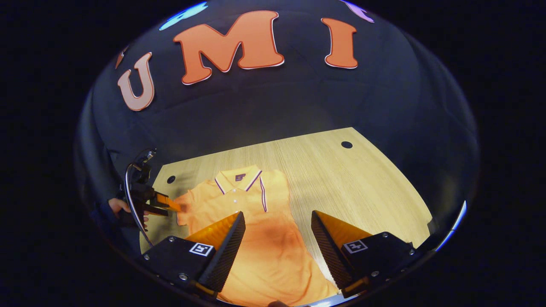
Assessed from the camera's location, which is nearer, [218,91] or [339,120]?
[218,91]

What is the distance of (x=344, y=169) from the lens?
43.1 centimetres

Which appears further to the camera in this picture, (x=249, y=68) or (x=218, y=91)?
(x=218, y=91)

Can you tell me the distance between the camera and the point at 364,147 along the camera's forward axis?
50.2cm

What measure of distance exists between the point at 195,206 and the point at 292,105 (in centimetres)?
54.0

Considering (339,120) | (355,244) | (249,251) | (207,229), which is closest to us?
(355,244)

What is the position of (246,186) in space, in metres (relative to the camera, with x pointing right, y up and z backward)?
(-0.086, -0.107, -0.420)

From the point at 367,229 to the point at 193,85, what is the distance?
2.365ft

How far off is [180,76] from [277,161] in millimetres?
510

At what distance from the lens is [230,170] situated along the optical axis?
0.495m

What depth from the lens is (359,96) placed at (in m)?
0.476

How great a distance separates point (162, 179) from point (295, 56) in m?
0.806

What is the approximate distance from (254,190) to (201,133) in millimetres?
352

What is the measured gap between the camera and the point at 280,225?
0.997ft

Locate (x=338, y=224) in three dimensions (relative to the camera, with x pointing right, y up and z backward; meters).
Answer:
(0.061, -0.072, -0.104)

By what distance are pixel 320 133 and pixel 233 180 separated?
464 mm

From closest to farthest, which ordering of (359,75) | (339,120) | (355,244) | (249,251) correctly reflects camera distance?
(355,244) → (249,251) → (359,75) → (339,120)

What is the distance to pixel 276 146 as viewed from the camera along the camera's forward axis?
0.589 meters

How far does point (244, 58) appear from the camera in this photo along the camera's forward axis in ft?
1.011

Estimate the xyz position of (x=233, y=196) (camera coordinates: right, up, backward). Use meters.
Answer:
(-0.123, -0.138, -0.389)

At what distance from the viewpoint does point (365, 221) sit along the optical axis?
0.869 ft

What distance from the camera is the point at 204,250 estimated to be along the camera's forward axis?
61 mm

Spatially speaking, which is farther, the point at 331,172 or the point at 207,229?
the point at 331,172
